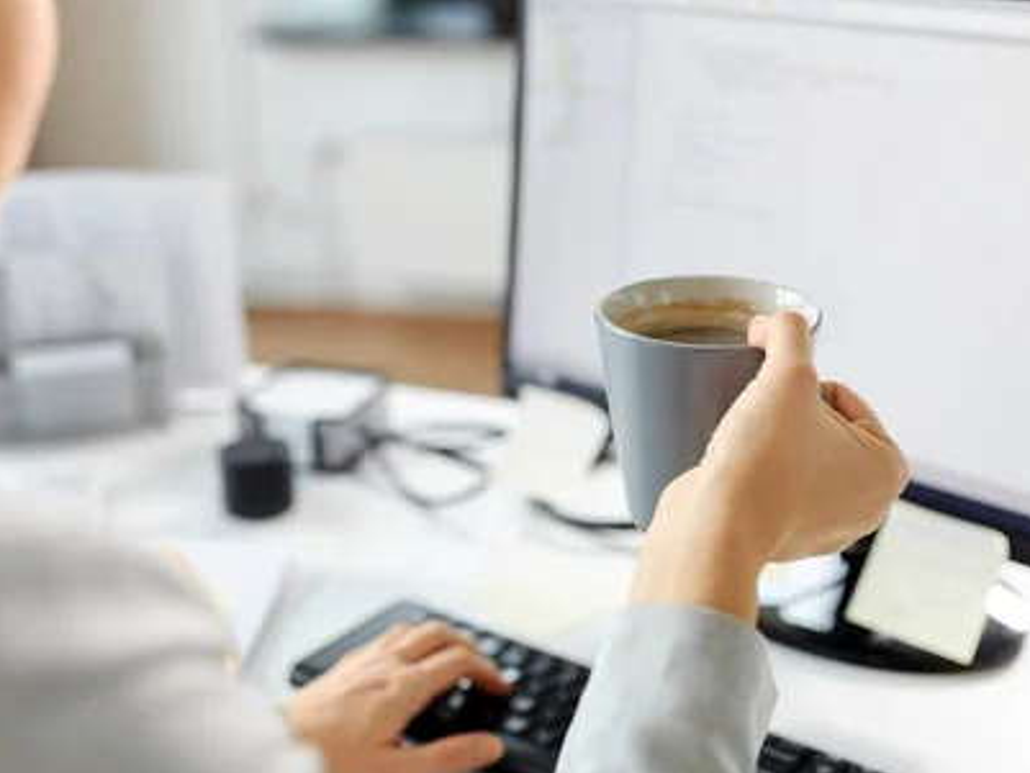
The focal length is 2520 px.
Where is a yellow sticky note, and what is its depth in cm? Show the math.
Position in the image: (931, 581)
Endpoints: (877, 633), (992, 530)
Span in the image = sqrt((992 - 877)^2 + (633 - 530)^2) = 154 px
True span: about 9.3 cm
Depth = focal length * true span / span in the image = 2520 * 9.3 / 154 = 152.2 cm
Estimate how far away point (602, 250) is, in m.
1.674
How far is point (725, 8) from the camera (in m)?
1.548
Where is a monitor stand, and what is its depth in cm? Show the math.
Position in the image: (859, 645)
Endpoints: (761, 604), (1021, 648)
Span in the image = sqrt((1021 - 761)^2 + (648 - 604)^2) = 264 px
True span: about 16.4 cm
Depth = focal length * true span / span in the image = 2520 * 16.4 / 264 = 156.5 cm
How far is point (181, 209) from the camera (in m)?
1.916
